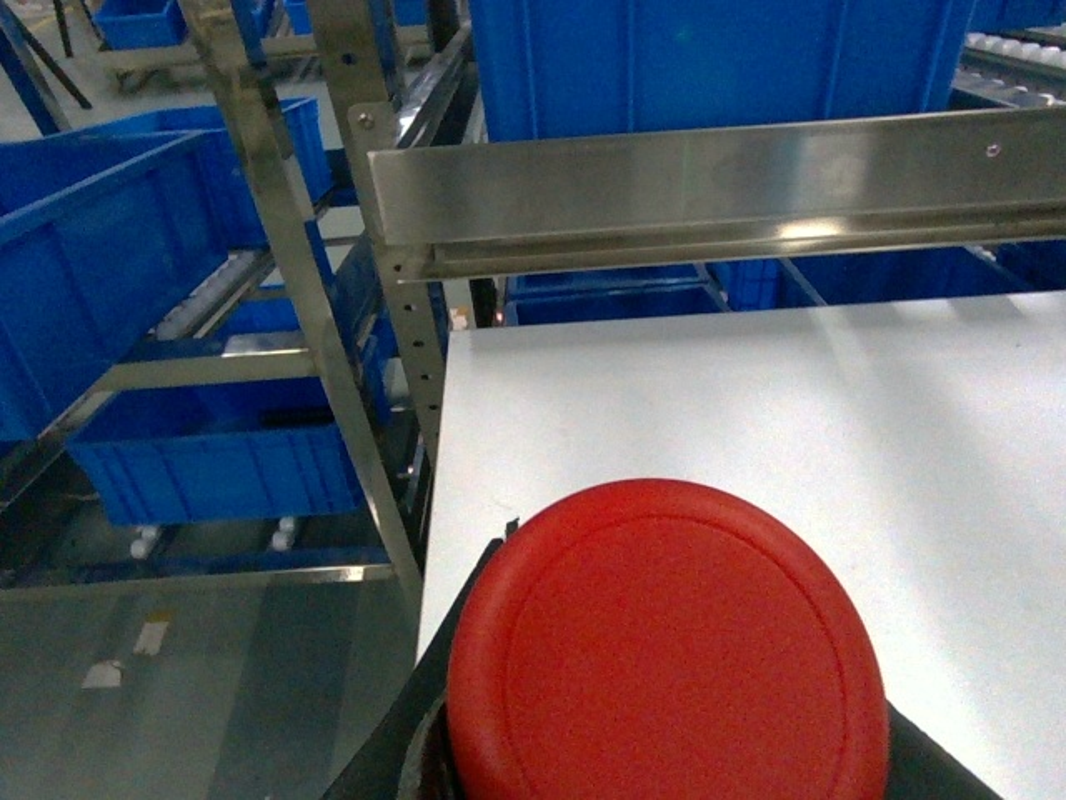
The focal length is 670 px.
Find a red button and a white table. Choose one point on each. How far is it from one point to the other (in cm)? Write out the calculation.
Red button: pixel (667, 640), depth ≈ 6.3 cm
White table: pixel (800, 399), depth ≈ 52.5 cm
Gap in the image plane ≈ 19.4 cm
Depth gap = 52.5 − 6.3 = 46.2 cm
Straight-line distance = √(gap in the image plane² + depth gap²) = √(19.4² + 46.2²) = 50.1 cm
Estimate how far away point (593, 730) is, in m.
0.060
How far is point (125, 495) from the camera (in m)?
1.047
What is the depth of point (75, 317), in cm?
63.1
